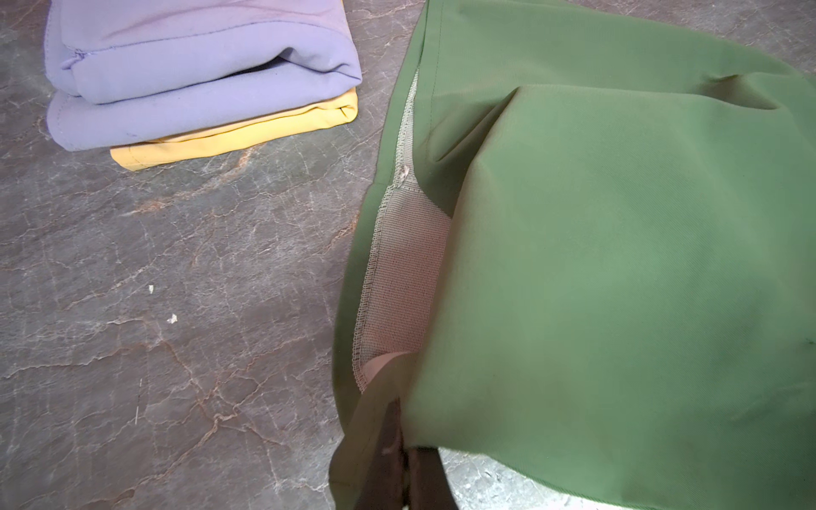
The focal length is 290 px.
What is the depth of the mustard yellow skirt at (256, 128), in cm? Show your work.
True span: about 18.8 cm
Edge pixels: (118, 163), (357, 104)
Span in the image = sqrt((357 - 118)^2 + (163 - 104)^2) = 246 px
Depth = focal length * true span / span in the image = 290 * 18.8 / 246 = 22.2 cm
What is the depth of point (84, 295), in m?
0.21
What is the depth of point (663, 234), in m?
0.17
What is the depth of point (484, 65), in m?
0.26
